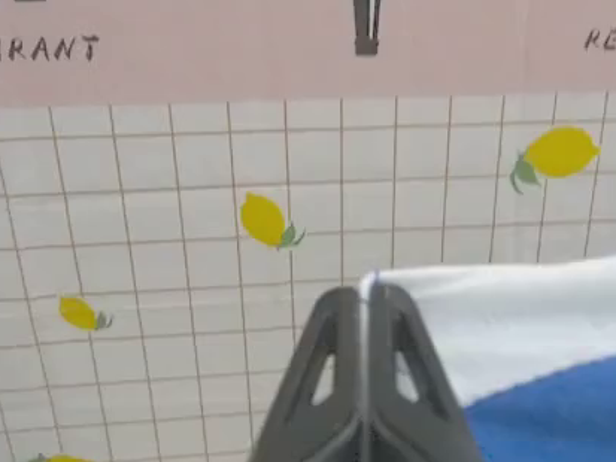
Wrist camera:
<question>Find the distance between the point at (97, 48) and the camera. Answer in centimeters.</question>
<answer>59.4</answer>
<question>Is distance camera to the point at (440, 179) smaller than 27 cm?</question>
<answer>No.</answer>
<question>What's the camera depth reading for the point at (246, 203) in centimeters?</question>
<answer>65.9</answer>
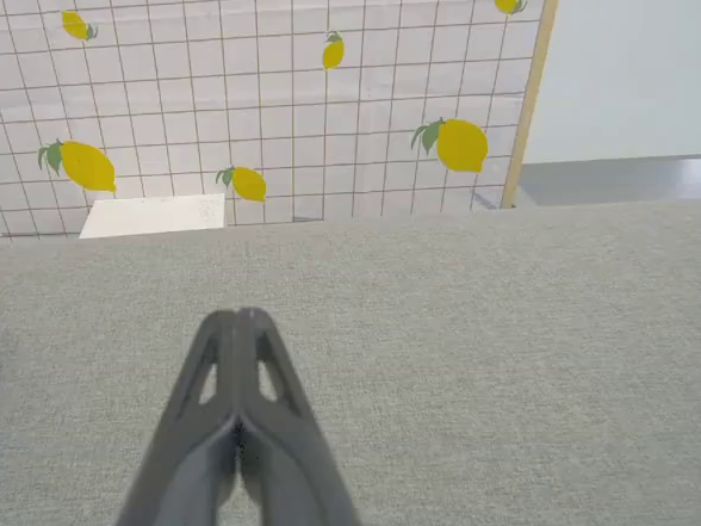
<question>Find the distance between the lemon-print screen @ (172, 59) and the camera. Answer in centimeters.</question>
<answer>79.4</answer>
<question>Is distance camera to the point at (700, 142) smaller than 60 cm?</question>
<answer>No.</answer>
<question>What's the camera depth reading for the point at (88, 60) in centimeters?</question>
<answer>77.0</answer>
